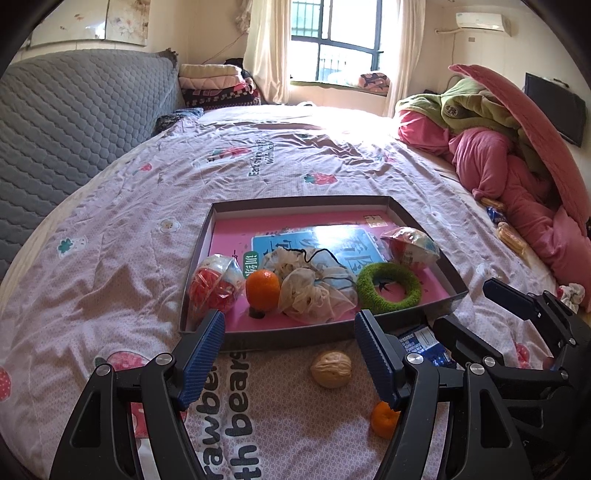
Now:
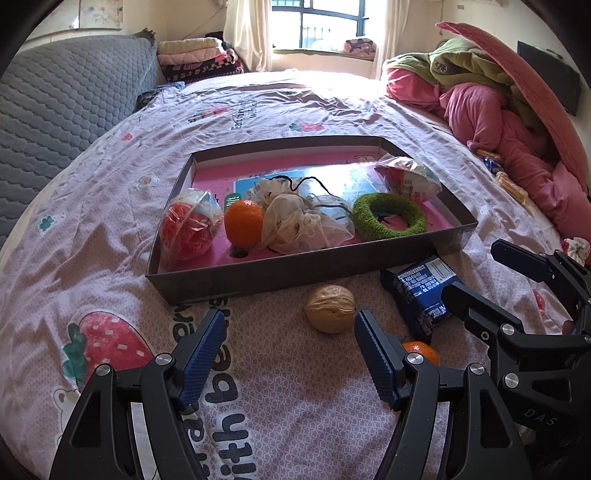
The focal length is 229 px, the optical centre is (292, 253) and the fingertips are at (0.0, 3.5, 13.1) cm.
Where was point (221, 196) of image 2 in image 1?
[240, 253]
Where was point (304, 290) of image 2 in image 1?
[311, 350]
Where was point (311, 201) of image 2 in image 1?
[322, 272]
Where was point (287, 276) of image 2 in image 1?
[297, 340]
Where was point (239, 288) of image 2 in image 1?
[257, 346]
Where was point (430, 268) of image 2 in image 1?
[418, 337]
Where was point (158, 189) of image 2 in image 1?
[179, 236]
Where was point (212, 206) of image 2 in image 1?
[236, 273]
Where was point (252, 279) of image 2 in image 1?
[269, 341]
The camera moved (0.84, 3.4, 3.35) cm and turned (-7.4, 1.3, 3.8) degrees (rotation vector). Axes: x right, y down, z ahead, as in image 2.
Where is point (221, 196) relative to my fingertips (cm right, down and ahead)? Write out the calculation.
Match in image 1: (240, 253)
Lens distortion: too large to triangulate
Depth ≈ 25.6 cm
Right of the camera ≈ -8.4 cm
Down from the camera ≈ -6.7 cm
From the fingertips = (right, down, depth) − fingertips = (-8.4, -6.7, 25.6) − (0.0, 3.5, 13.1) = (-8.4, -10.2, 12.5) cm
If I closed now, would that point be between the fingertips? no
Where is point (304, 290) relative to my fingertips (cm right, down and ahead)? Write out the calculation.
Match in image 1: (311, 350)
Lens distortion: too large to triangulate
Depth ≈ 17.0 cm
Right of the camera = (x − centre x) × depth ÷ focal length = (304 − 292) × 17.0 ÷ 229 = 0.9 cm
Down from the camera = (y − centre y) × depth ÷ focal length = (290 − 253) × 17.0 ÷ 229 = 2.7 cm
From the fingertips = (right, down, depth) − fingertips = (0.9, 2.7, 17.0) − (0.0, 3.5, 13.1) = (0.9, -0.8, 3.9) cm
If I closed now, would that point be between the fingertips? no
